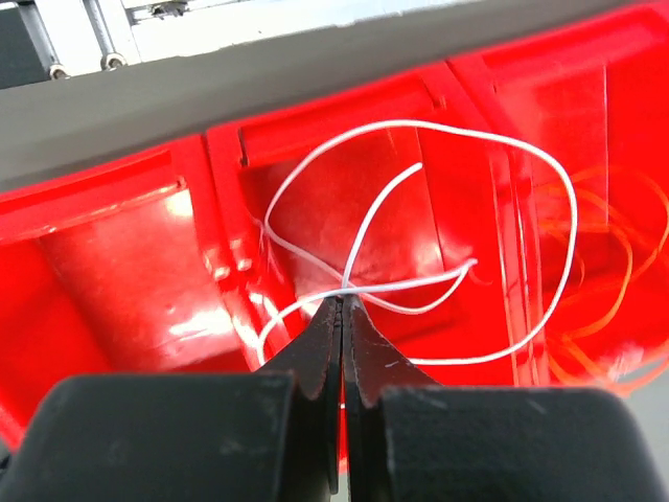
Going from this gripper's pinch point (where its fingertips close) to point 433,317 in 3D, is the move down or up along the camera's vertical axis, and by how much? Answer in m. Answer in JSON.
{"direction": "down", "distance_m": 0.025}

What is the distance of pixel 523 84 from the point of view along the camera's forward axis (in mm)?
194

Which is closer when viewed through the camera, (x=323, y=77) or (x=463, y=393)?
(x=463, y=393)

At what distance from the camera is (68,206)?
184 millimetres

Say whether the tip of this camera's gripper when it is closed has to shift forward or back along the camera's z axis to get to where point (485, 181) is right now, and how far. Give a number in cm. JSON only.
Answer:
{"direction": "forward", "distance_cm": 2.4}

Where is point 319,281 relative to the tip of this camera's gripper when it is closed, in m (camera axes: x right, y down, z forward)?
(-0.014, 0.000, 0.107)

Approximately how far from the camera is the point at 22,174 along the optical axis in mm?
208

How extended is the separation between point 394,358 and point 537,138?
216 mm

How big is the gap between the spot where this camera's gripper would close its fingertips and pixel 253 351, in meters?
0.052

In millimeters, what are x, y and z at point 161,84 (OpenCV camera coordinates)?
(-91, -86, 207)

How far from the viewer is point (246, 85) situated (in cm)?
21.4

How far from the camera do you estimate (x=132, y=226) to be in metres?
0.225

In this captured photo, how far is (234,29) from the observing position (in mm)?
214

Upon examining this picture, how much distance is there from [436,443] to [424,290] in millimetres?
245

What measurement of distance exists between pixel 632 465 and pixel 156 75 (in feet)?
0.769

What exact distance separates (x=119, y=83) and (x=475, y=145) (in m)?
0.176

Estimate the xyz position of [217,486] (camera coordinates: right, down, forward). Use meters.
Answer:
(-0.009, 0.017, 0.029)

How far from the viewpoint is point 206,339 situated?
0.842 ft

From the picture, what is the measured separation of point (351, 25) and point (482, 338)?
187 millimetres

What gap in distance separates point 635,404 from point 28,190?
0.460 m

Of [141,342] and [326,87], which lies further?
[141,342]

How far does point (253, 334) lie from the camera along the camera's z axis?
0.568ft

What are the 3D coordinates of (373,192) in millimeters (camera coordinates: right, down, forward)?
(20, -35, 242)

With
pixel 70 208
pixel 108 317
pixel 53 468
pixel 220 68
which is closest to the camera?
pixel 53 468

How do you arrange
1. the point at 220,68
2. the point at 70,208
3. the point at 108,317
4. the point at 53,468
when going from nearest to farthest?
the point at 53,468
the point at 70,208
the point at 220,68
the point at 108,317

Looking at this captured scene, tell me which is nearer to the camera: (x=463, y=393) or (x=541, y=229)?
(x=463, y=393)

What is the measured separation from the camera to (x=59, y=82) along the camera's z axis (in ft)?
0.652
